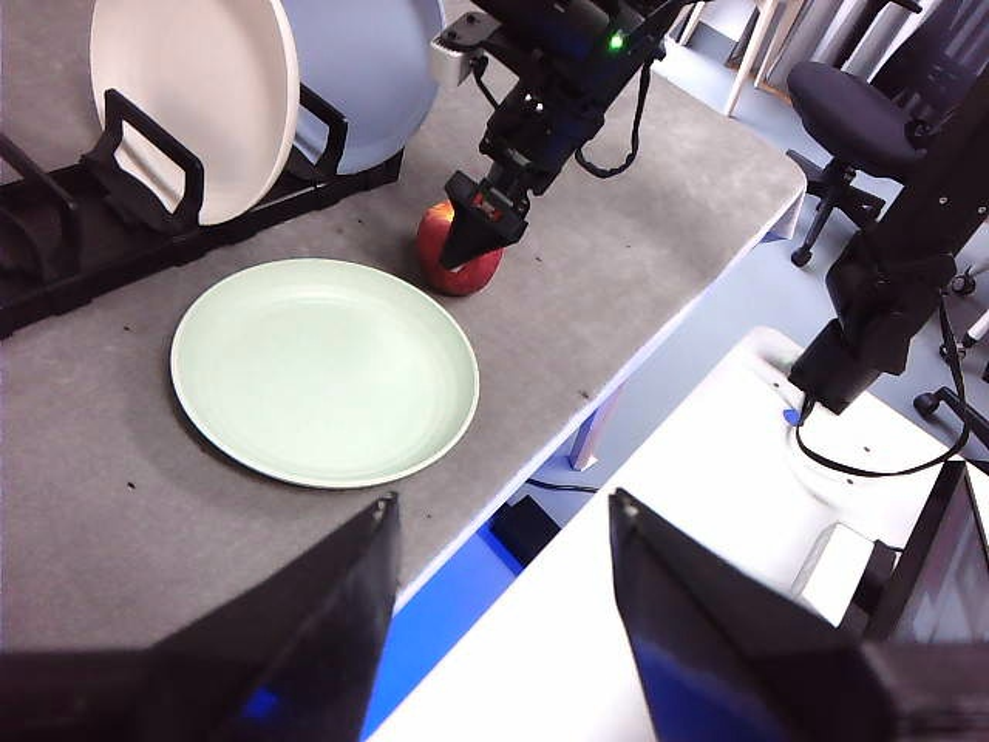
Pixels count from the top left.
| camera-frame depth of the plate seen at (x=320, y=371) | 49 cm |
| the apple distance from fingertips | 44 cm |
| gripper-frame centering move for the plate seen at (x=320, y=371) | Left by 13 cm, down by 10 cm |
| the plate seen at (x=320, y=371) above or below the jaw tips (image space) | Above |
